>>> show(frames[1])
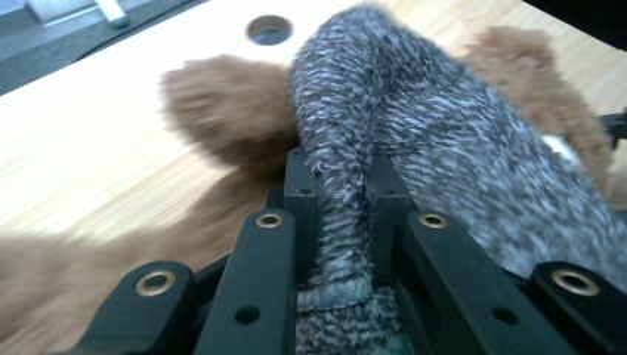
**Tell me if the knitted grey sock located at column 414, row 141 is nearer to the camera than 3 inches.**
no

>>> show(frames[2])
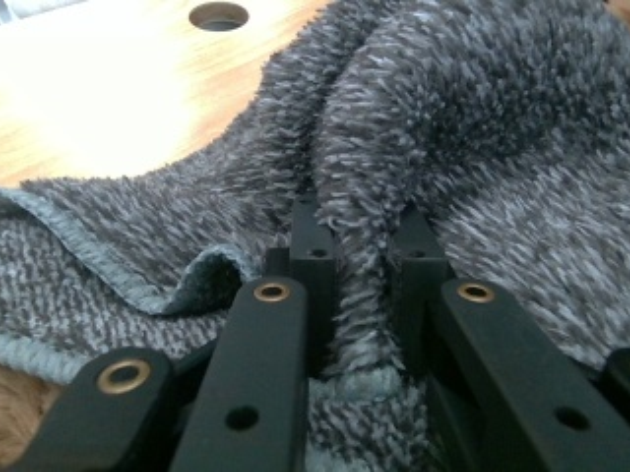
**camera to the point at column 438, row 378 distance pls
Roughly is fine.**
3 inches or so.

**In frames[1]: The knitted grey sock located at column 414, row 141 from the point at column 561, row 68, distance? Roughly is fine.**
Roughly 12 inches.

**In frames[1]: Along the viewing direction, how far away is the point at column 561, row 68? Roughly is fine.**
Estimated at 12 inches.

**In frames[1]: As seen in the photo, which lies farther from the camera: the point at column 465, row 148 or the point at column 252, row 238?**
That would be the point at column 465, row 148.

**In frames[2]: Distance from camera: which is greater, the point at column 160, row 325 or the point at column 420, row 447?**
The point at column 160, row 325, it's more distant.

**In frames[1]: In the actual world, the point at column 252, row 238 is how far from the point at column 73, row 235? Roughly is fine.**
roughly 9 inches

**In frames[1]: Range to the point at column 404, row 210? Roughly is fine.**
I'd estimate 3 inches.

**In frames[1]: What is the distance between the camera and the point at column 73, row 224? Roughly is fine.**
Roughly 9 inches.

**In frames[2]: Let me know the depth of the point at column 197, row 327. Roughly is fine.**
That's 5 inches.

